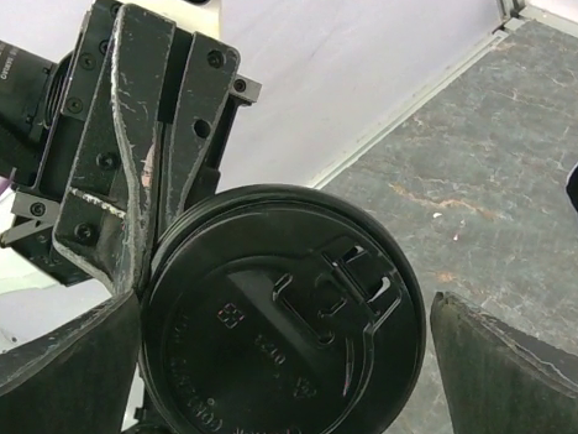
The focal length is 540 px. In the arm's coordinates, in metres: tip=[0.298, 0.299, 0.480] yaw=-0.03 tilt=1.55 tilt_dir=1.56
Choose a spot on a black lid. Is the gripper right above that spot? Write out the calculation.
Black lid: pixel (287, 328)
Going straight down, the gripper lands at: (284, 303)
Error right in the image ≈ -0.002 m
Error up in the image ≈ -0.005 m
Image right, in the arm's axes = (cos(yaw), sin(yaw)) = (cos(-0.03), sin(-0.03)) = (1.000, -0.030)
Image up, in the arm's axes = (-sin(yaw), cos(yaw)) = (0.030, 1.000)
Move = error right * image right + error up * image up = -0.002 * (1.000, -0.030) + (-0.005) * (0.030, 1.000) = (-0.002, -0.005) m
Goal = tip + move = (0.298, 0.299) + (-0.002, -0.005) = (0.296, 0.294) m
Distance to move = sqrt((-0.002)^2 + (-0.005)^2) = 0.005 m
Lined up (within 0.02 m)? 0.005 < 0.02, so yes
